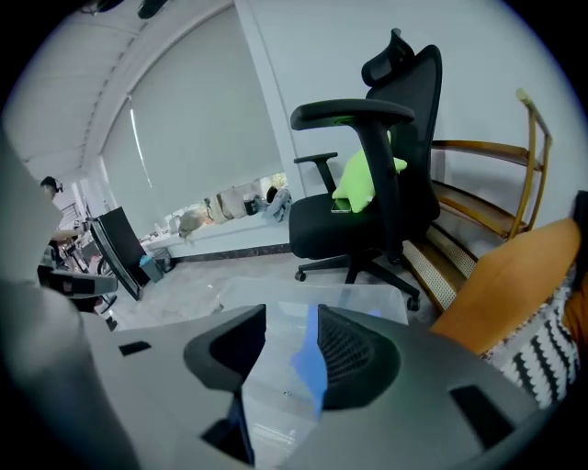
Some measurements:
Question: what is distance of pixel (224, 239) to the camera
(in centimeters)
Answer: 119.9

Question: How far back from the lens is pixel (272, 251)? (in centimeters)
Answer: 118.0

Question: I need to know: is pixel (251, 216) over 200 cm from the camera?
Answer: Nope

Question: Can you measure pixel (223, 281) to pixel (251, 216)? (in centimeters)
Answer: 57.6

